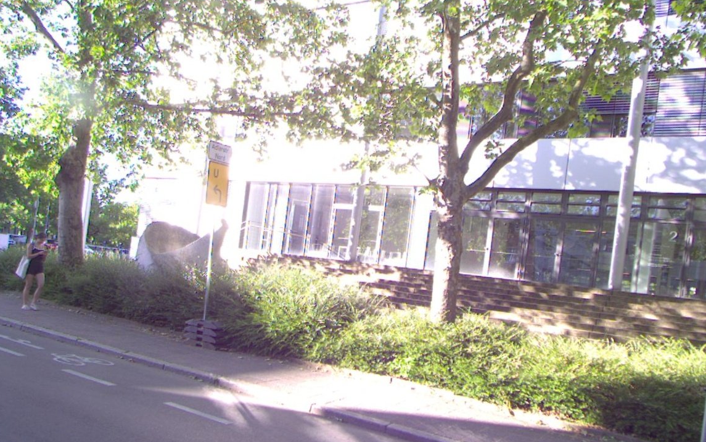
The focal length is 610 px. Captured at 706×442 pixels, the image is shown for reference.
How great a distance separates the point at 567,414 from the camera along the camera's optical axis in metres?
7.82

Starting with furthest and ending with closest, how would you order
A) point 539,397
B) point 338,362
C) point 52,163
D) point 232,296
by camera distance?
point 52,163 → point 232,296 → point 338,362 → point 539,397

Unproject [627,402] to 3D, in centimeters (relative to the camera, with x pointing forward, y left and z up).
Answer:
(742, -340, -215)

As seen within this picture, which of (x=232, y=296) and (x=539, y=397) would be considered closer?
(x=539, y=397)

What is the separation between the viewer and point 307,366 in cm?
976

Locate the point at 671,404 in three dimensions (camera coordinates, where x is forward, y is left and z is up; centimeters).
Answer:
(735, -390, -216)

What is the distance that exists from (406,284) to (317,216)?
14050mm

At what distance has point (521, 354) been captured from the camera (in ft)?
28.8

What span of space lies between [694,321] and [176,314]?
1145 centimetres

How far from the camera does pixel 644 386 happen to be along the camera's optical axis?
24.9ft

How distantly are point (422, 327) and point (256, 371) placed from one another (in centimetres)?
262

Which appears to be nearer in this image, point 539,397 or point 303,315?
point 539,397

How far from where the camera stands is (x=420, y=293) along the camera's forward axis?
17.2 meters

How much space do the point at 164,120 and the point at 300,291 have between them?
8273 mm

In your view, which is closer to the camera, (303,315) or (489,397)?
(489,397)

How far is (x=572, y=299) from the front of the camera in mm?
15647

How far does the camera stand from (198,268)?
12379mm

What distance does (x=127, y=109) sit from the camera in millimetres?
17018

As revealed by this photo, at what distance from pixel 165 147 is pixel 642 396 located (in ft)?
45.8

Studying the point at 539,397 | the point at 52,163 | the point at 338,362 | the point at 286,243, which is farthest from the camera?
the point at 286,243

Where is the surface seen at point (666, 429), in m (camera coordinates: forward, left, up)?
(7.13, -3.75, -2.40)

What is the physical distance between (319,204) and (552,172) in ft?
43.9

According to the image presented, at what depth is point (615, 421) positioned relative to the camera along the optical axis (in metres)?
7.41
